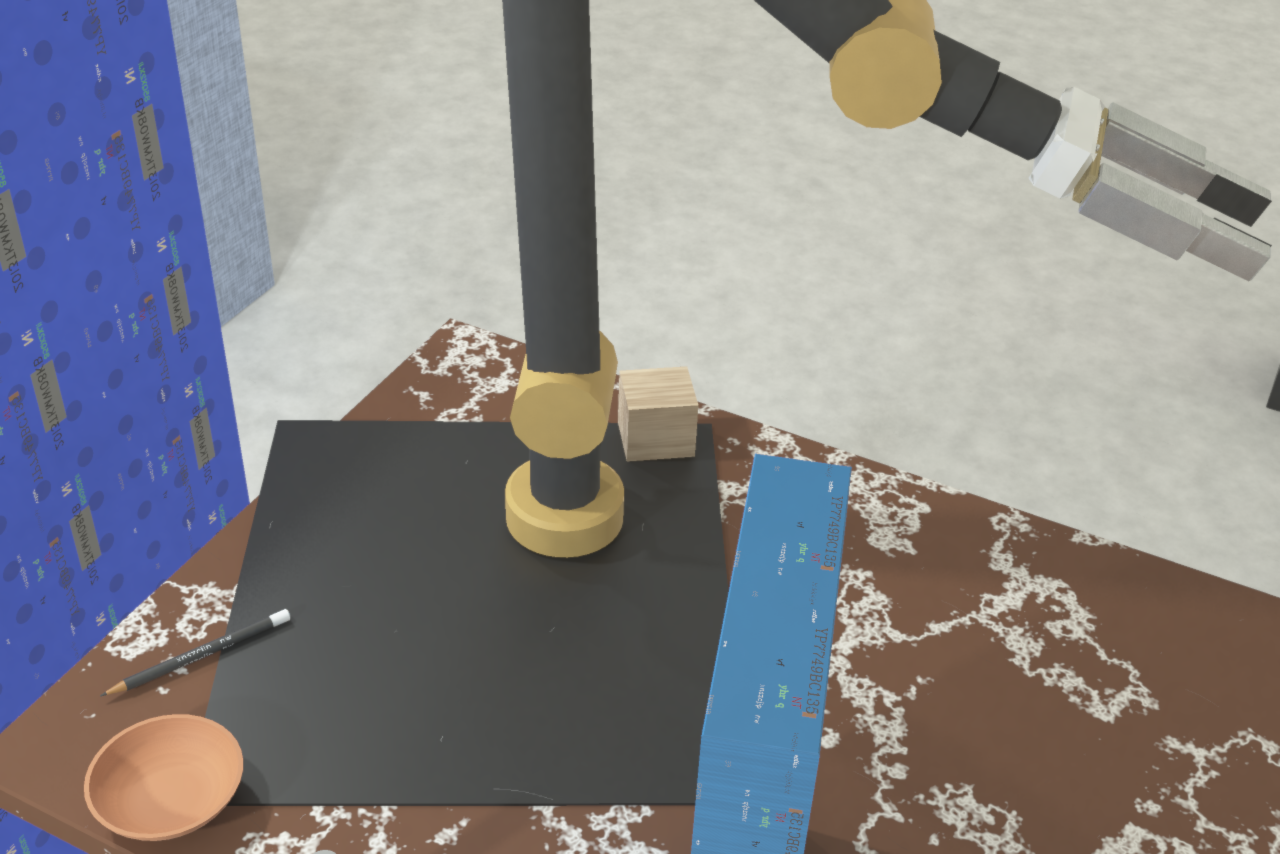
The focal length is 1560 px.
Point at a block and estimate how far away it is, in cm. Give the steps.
Location: (657, 413)
Opposite edges: (655, 368), (660, 458)
Size in the image = √((660 − 655)² + (458 − 368)²) = 90 px
True size ≈ 7.5 cm
Depth = focal length × true size / size in the image = 1560 × 7.5 / 90 = 130.0 cm
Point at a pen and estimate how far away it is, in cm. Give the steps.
Location: (200, 652)
Opposite edges: (100, 696), (289, 613)
Size in the image = √((289 − 100)² + (696 − 613)²) = 206 px
True size ≈ 14.0 cm
Depth = focal length × true size / size in the image = 1560 × 14.0 / 206 = 106.0 cm
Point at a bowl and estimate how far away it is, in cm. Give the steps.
Location: (163, 777)
Opposite edges: (87, 803), (241, 752)
Size in the image = √((241 − 87)² + (803 − 752)²) = 162 px
True size ≈ 9.8 cm
Depth = focal length × true size / size in the image = 1560 × 9.8 / 162 = 94.4 cm
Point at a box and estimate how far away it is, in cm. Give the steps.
Location: (773, 662)
Opposite edges: (717, 653), (829, 665)
Size in the image = √((829 − 717)² + (665 − 653)²) = 113 px
True size ≈ 5.1 cm
Depth = focal length × true size / size in the image = 1560 × 5.1 / 113 = 70.4 cm
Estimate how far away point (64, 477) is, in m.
1.489
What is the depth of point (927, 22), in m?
1.004
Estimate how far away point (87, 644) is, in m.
1.603
